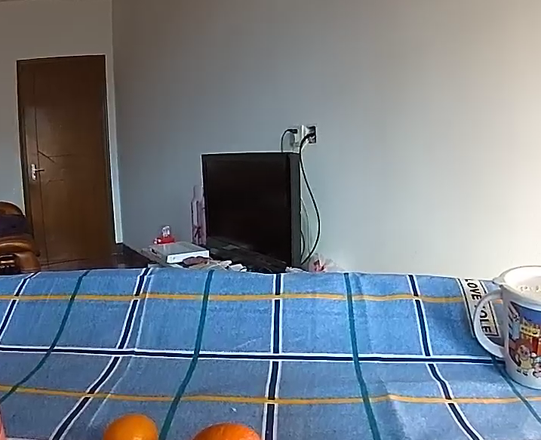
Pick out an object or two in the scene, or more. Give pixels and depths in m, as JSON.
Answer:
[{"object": "printed mug", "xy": [538, 327], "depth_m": 0.363}]

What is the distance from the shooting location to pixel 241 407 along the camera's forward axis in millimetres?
343

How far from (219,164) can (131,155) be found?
6.937 feet

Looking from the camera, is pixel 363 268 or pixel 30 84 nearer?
pixel 363 268

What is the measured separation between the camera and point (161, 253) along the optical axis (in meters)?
2.381

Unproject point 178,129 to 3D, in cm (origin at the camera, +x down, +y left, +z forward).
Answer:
(-62.1, 59.5, 304.6)

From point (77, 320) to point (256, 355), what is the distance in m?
0.200

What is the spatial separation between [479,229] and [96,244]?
12.910ft

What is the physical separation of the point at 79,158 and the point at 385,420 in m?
4.456

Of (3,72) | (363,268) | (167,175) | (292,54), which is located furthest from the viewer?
(3,72)

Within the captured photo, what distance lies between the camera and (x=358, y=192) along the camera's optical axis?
168.1 cm

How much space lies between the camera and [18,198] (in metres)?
3.897

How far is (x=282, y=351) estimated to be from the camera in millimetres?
438

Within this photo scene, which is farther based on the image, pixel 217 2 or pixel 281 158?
pixel 217 2

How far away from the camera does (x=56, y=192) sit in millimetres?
4158

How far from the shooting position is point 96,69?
14.002 feet

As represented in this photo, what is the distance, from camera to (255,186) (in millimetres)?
1925

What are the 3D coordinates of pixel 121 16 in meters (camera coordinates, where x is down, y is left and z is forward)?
(-1.998, 1.293, 3.952)
